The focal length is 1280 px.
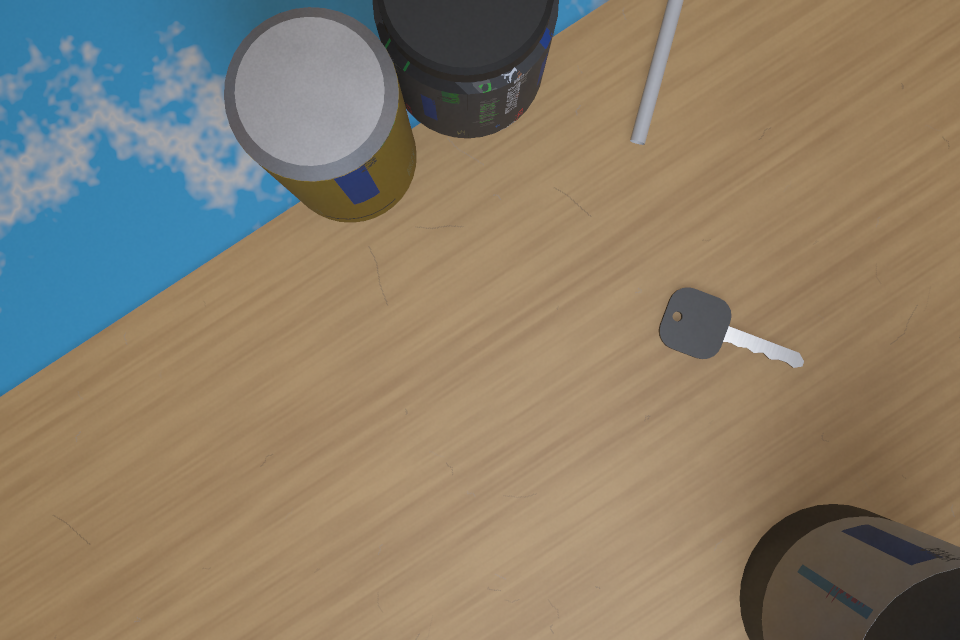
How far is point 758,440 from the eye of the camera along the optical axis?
51.8 cm

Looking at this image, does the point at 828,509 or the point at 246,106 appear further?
the point at 828,509

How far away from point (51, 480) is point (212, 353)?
0.082 metres

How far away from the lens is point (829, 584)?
1.365 feet

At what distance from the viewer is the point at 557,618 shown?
20.29 inches

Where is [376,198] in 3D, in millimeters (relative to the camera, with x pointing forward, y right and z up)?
(466, -38, 44)

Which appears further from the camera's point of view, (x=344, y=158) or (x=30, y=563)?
(x=30, y=563)

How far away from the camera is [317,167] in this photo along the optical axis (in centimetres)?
38.5

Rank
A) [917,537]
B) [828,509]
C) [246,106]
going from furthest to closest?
[828,509] → [917,537] → [246,106]

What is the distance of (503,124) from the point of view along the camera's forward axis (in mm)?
503

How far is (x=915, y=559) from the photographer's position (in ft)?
1.277

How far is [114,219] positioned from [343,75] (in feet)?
0.574

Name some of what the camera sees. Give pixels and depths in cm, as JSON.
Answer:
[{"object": "key", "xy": [711, 329], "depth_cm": 51.5}]

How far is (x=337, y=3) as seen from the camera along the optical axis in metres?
0.523

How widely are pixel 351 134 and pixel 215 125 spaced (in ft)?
0.506

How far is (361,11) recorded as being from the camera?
52.3cm

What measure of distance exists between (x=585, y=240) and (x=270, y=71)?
176 millimetres

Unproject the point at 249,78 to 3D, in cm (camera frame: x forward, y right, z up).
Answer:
(38.5, -6.9, 7.2)
